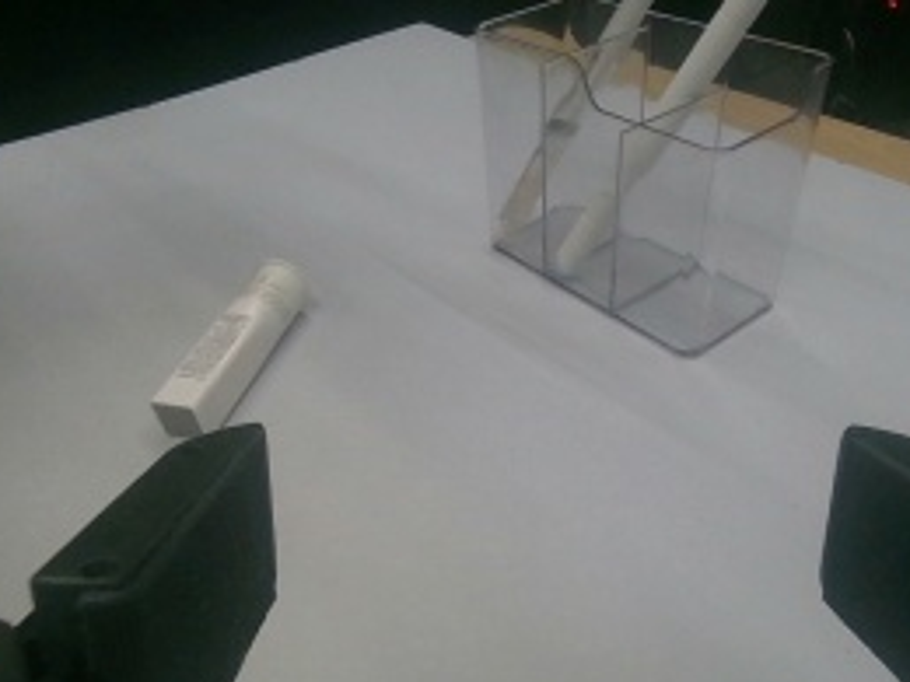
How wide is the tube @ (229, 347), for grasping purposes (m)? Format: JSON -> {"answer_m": 0.024}
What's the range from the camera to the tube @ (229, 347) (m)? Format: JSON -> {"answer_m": 0.291}
